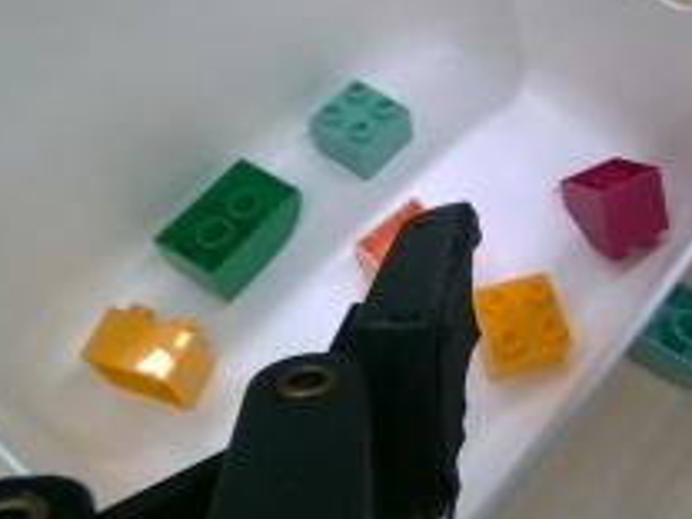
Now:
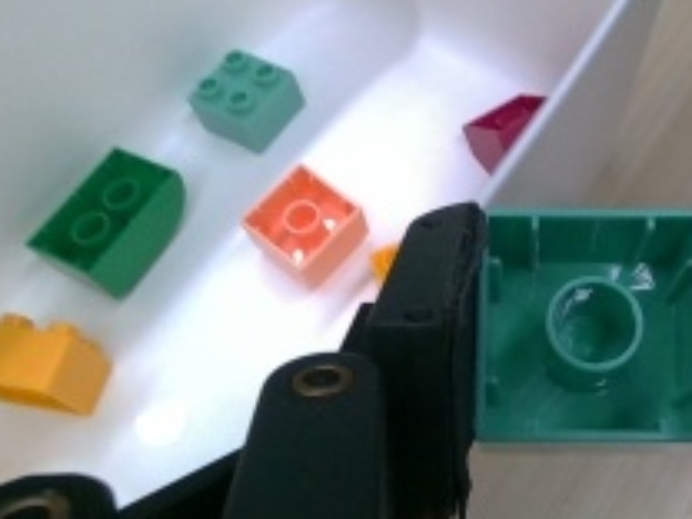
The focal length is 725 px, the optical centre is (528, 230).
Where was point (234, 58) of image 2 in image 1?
[356, 88]
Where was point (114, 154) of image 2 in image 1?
[239, 165]
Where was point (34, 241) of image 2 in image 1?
[161, 238]
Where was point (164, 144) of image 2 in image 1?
[280, 161]
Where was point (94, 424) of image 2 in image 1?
[195, 417]
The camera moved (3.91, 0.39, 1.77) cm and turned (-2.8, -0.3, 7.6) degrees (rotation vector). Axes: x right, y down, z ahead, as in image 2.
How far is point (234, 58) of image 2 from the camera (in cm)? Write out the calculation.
Same point in image 1: (356, 88)
Lens distortion: small
With the camera's turn undone = (356, 88) rotated by (2.8, 0.3, -7.6) degrees = (339, 75)
Parallax in x = 339 − 234 = 105 px
Pixels from centre = 339 − 528 = -189 px
Depth = (focal length × move right − pixels from centre × move ahead) ÷ parallax = (725 × 3.91 − (-189) × 1.77) ÷ 105 = (2834.75 − (-334.53)) ÷ 105 = 3169.28 ÷ 105 = 30.2 cm
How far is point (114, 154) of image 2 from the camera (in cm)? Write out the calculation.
Same point in image 1: (239, 165)
Lens distortion: small
With the camera's turn undone = (239, 165) rotated by (2.8, 0.3, -7.6) degrees = (234, 168)
Parallax in x = 234 − 114 = 120 px
Pixels from centre = 234 − 528 = -294 px
Depth = (focal length × move right − pixels from centre × move ahead) ÷ parallax = (725 × 3.91 − (-294) × 1.77) ÷ 120 = (2834.75 − (-520.38)) ÷ 120 = 3355.13 ÷ 120 = 28.0 cm
